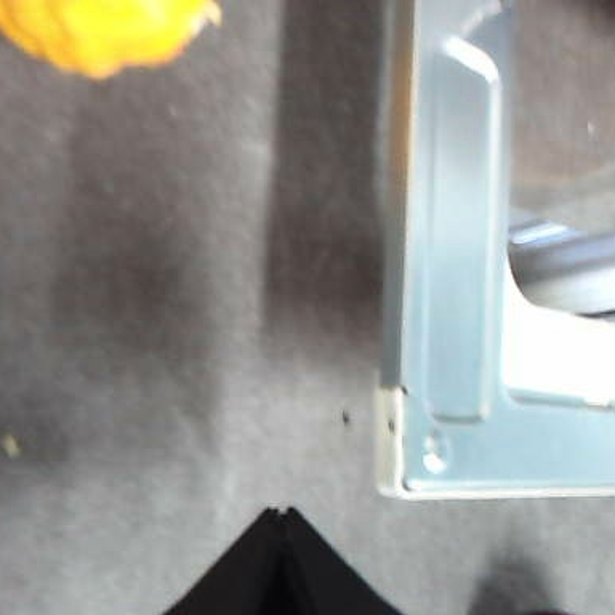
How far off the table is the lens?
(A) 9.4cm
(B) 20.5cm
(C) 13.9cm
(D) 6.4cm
C
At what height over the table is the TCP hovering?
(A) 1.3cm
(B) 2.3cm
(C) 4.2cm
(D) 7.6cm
C
